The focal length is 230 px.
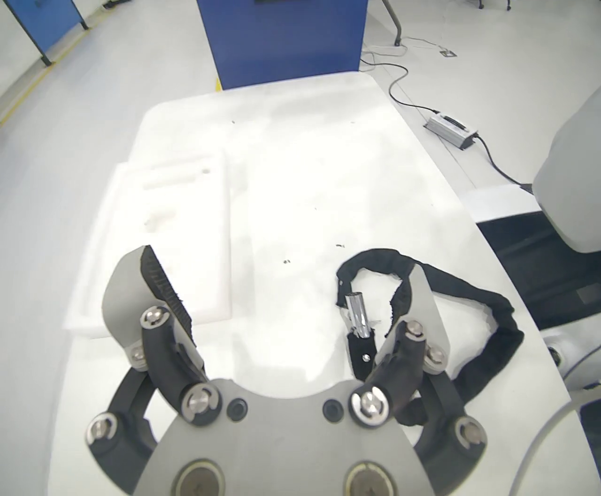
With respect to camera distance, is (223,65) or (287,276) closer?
(287,276)

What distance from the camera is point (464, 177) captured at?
116.0 cm

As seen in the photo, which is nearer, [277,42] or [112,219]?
[112,219]

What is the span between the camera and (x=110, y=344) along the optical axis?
276mm

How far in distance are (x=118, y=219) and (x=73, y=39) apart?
5.231 m

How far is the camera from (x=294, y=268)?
31.5 centimetres

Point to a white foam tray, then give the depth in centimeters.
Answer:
[207, 281], 27.7 centimeters

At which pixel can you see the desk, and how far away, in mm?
(304, 165), 422 mm

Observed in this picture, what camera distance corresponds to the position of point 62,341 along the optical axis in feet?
2.948

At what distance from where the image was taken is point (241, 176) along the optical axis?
418 millimetres

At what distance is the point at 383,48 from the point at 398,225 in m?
2.528

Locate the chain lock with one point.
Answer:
(492, 306)

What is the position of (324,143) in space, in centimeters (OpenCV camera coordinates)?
(7.4, -21.7, 44.7)

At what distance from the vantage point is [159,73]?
2000 mm

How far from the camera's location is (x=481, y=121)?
137.5 centimetres

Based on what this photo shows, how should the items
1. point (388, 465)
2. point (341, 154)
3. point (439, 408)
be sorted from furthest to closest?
point (341, 154) > point (439, 408) > point (388, 465)

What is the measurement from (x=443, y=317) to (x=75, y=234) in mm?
1630

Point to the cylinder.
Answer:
(356, 316)

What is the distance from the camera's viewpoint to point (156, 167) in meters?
0.406

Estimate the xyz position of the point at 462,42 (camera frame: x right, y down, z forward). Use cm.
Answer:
(169.6, -202.6, 195.4)

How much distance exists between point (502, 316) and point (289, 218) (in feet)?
0.984
